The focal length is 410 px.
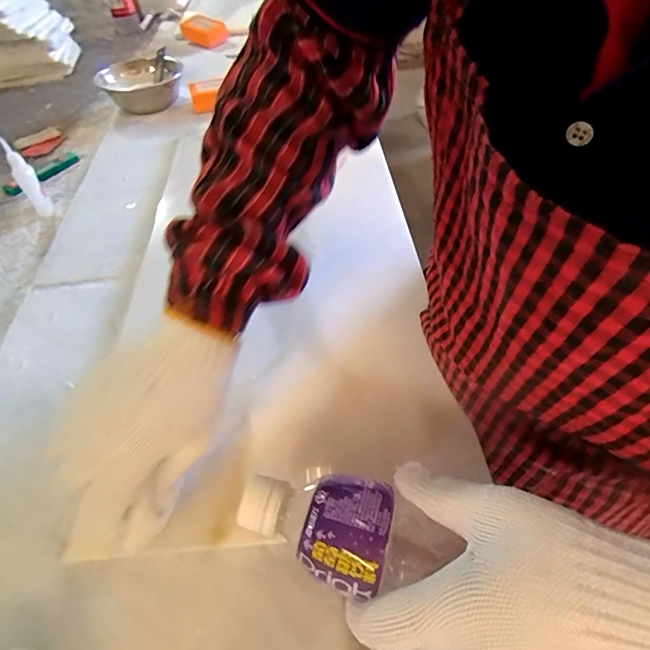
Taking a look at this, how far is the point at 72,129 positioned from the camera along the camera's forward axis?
70.3 cm

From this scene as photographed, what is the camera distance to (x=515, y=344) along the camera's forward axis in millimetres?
191

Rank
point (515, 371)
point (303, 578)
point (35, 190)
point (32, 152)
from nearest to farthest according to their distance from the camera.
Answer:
point (515, 371) → point (303, 578) → point (35, 190) → point (32, 152)

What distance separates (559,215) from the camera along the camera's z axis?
13.0 cm

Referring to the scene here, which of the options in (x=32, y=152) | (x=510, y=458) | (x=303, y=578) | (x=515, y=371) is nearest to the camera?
(x=515, y=371)

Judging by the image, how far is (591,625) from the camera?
0.156m

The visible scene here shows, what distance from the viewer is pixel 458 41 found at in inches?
6.80

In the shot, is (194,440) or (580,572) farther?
(194,440)

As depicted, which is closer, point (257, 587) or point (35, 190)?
point (257, 587)

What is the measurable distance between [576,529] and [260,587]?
0.194 m

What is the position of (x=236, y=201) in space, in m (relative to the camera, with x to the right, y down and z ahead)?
(-0.058, -0.081, 0.266)

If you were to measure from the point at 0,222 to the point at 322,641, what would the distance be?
0.634 metres

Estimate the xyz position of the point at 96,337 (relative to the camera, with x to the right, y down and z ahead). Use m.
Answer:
(-0.227, 0.012, 0.403)

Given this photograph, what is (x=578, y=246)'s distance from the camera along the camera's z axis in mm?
132

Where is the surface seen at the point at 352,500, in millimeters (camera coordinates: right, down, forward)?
(15, 95, 220)

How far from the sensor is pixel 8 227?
55.4cm

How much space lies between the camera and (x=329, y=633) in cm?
24.7

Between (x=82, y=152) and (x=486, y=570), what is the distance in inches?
30.09

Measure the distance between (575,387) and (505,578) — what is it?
8.7 centimetres

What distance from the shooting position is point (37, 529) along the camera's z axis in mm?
289

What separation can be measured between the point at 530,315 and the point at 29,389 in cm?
41.3

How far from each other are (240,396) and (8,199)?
1.689 ft

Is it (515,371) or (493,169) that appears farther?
(515,371)
